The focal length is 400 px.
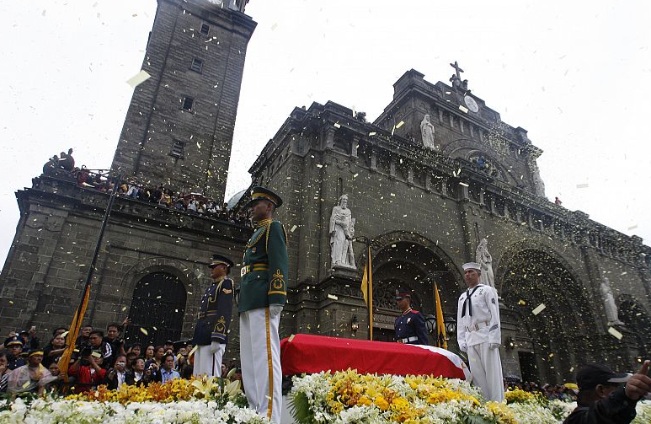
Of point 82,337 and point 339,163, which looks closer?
point 82,337

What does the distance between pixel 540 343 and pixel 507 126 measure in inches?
579

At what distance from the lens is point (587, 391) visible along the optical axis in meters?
3.19

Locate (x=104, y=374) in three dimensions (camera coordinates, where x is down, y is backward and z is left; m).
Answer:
(2.88, -7.05, 3.93)

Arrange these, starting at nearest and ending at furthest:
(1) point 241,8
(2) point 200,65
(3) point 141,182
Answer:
(3) point 141,182, (2) point 200,65, (1) point 241,8

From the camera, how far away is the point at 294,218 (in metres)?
16.2

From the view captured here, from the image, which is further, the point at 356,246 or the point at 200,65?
the point at 200,65

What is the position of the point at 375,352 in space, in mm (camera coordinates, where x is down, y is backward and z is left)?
(1882, -5310, -666)

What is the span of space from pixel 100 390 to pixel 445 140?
22813mm

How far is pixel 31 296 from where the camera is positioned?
11.5 meters

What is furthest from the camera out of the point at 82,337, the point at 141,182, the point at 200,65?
the point at 200,65

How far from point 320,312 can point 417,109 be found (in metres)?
14.6

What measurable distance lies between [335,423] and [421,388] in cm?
122

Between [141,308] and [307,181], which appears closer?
[141,308]

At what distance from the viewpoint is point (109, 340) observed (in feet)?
26.8

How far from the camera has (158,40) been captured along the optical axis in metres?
22.6

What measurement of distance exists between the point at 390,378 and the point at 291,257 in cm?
1128

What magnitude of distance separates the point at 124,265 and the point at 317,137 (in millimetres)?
9166

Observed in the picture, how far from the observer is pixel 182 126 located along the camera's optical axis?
829 inches

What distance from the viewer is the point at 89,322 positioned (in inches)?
474

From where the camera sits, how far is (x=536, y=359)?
2217 centimetres

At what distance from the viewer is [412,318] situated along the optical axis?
7489 millimetres

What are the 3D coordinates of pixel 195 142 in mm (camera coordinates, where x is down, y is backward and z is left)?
(-3722, -21107, 6902)
